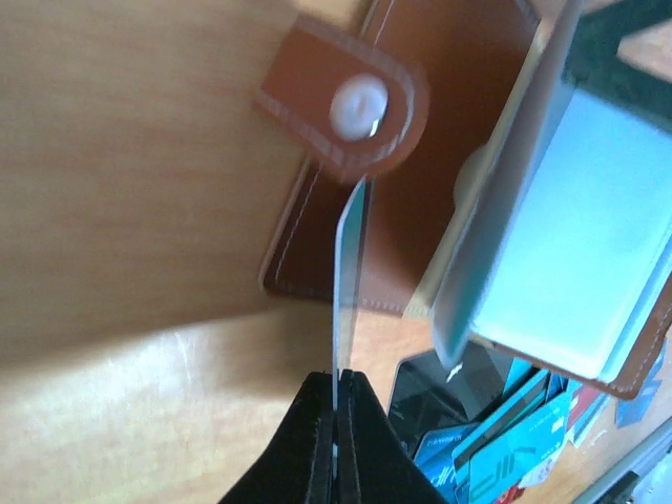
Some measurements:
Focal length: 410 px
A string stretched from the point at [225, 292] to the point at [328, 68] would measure 58 mm.
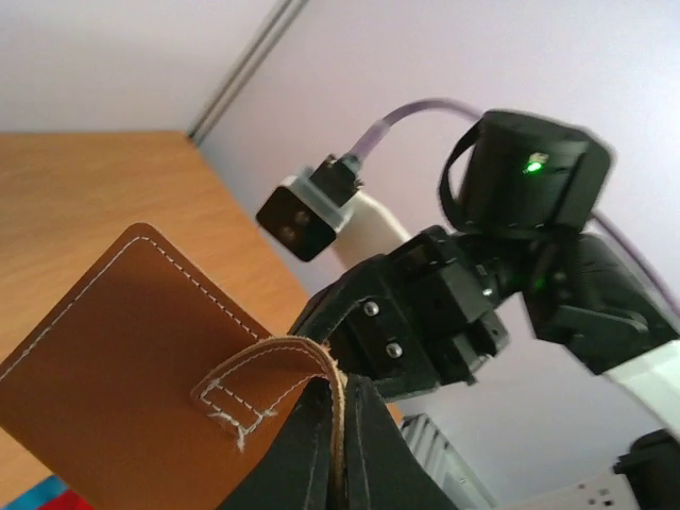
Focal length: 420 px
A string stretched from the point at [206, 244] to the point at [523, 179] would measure 563 mm.
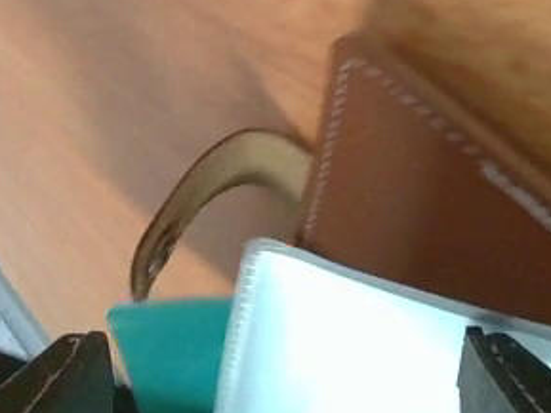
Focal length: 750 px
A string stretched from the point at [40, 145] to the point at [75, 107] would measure 69 mm.
